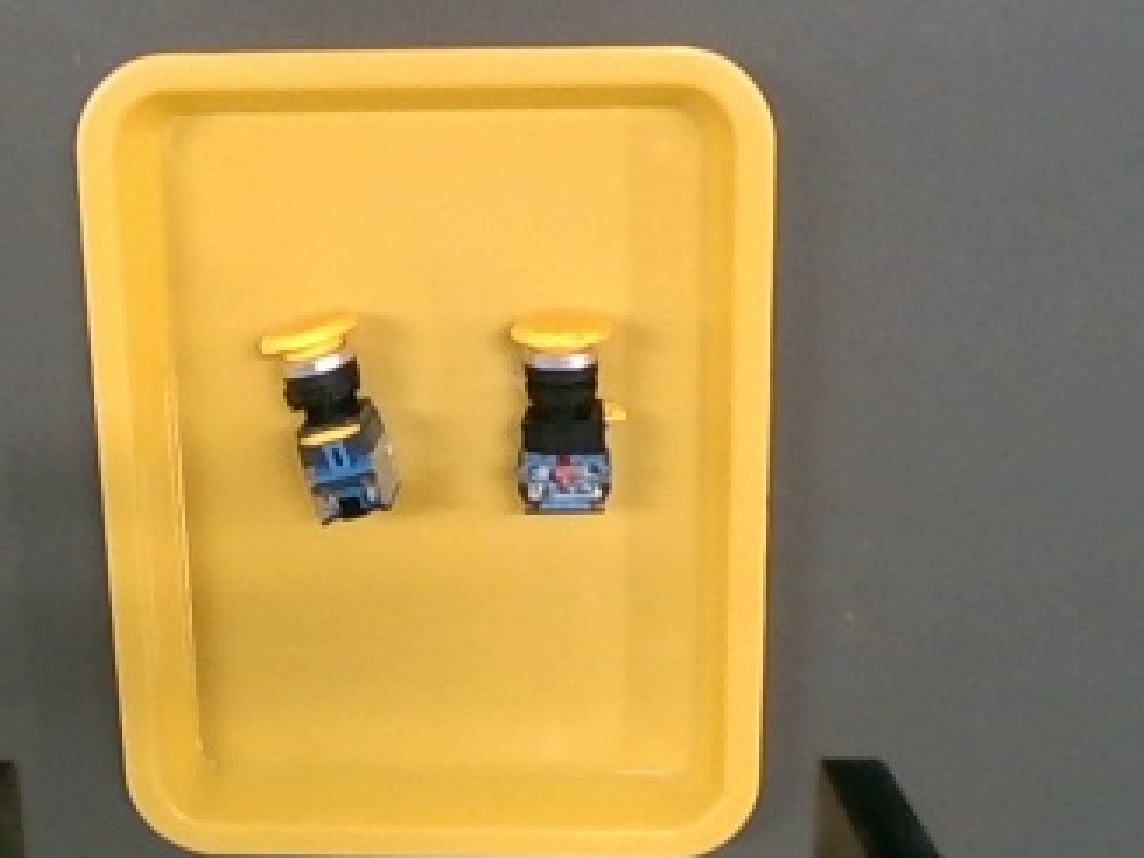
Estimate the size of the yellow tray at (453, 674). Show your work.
Real size ≈ 33.2 cm
Opposite edges: (425, 50), (425, 856)
Apparent size = 856 − 50 = 806 px
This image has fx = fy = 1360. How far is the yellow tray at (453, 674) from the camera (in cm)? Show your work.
Distance from the camera = focal length × real size / apparent size = 1360 × 33.2 / 806 = 56.0 cm
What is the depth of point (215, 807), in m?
0.581
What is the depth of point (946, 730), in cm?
57.5
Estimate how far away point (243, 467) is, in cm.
56.9
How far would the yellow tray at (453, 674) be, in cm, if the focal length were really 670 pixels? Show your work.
Distance from the camera = focal length × real size / apparent size = 670 × 33.2 / 806 = 27.6 cm
